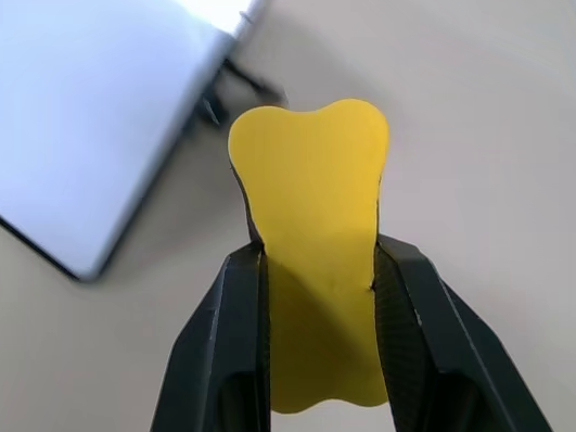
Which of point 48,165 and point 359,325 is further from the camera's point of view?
point 48,165

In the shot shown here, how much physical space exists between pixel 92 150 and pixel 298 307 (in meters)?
0.16

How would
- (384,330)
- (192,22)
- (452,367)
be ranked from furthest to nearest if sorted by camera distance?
1. (192,22)
2. (384,330)
3. (452,367)

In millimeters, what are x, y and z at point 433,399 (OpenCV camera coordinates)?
(22, 27, 64)

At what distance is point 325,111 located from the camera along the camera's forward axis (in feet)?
0.31

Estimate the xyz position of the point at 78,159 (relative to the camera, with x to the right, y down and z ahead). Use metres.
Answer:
(-0.104, -0.028, 0.208)

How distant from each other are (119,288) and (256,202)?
0.509 feet

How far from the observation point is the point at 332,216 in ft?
0.30

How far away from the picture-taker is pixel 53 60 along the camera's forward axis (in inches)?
7.94

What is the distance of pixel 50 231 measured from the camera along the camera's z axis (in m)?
0.22

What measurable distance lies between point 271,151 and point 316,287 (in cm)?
3.1

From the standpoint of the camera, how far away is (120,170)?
20.5 cm

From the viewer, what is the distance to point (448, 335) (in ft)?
0.22

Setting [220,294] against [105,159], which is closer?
[220,294]

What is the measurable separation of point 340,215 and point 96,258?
169 millimetres

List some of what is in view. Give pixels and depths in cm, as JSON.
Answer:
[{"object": "eraser", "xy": [316, 237], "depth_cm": 9.1}]

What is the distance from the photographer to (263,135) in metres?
0.09

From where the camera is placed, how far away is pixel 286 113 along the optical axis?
0.09 m
